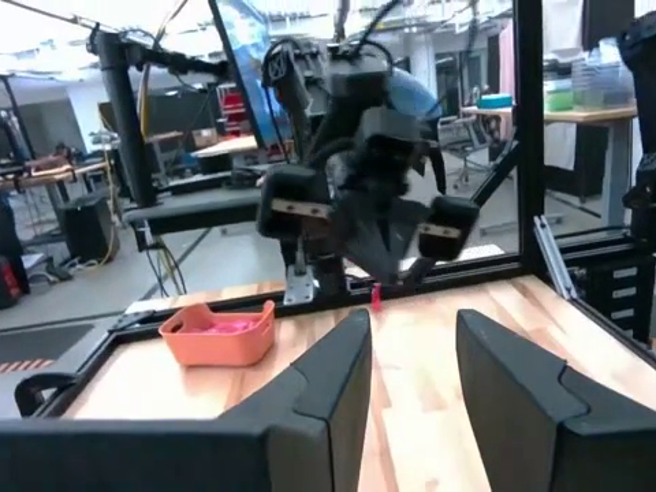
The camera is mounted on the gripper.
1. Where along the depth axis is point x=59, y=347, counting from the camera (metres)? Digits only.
2.86
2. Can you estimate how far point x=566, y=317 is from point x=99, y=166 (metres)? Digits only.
5.02
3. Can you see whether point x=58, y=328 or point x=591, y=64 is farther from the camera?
point x=58, y=328
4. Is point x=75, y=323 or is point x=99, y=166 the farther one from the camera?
point x=99, y=166
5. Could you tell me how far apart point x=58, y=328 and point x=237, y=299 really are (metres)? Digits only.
2.89
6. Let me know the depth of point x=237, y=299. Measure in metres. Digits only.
0.83
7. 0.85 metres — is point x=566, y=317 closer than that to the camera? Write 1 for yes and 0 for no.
1
